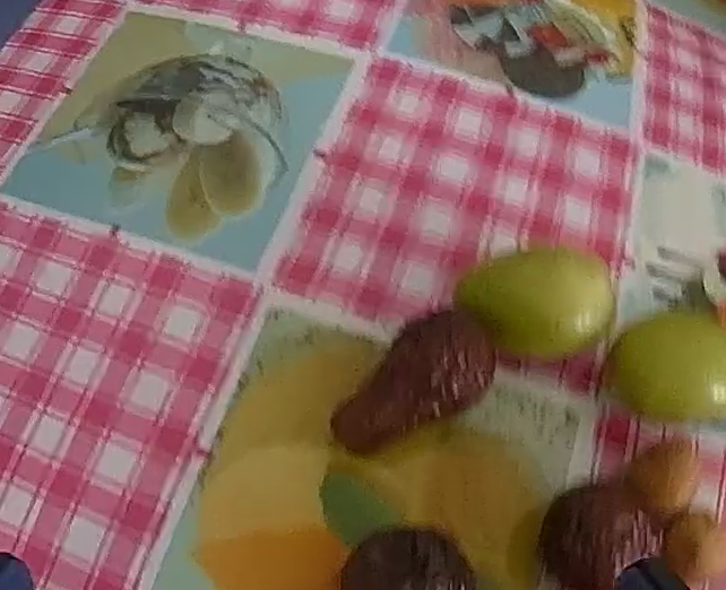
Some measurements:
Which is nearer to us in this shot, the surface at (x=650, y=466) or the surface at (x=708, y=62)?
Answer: The surface at (x=650, y=466)
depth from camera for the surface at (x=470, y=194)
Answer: 0.260 m
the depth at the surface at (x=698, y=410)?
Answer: 0.203 m
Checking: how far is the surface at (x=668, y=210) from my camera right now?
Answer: 0.267 m
